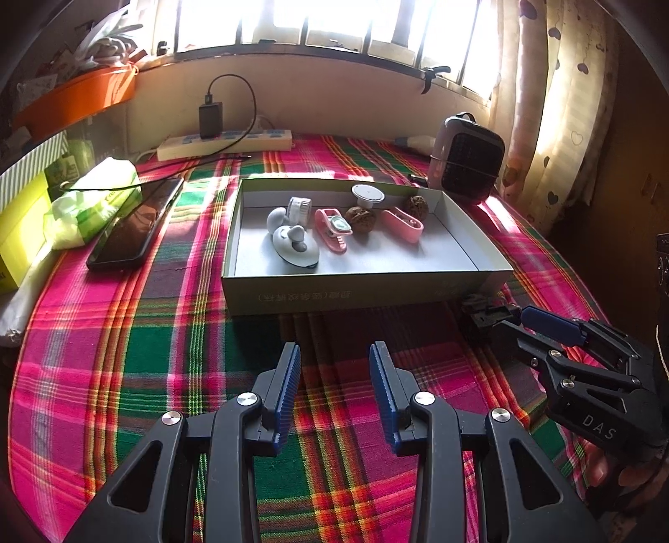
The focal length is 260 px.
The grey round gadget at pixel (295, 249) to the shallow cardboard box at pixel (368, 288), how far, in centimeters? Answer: I'd say 6.3 centimeters.
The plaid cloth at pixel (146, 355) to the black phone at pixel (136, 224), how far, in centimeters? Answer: I'd say 16.5 centimeters.
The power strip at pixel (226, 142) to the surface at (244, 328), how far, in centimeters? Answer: I'd say 36.6 centimeters.
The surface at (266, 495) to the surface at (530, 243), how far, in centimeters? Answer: I'd say 46.3 centimeters.
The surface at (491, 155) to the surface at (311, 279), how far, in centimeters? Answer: I'd say 34.7 centimeters.
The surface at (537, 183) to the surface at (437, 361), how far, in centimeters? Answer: I'd say 90.8 centimeters.
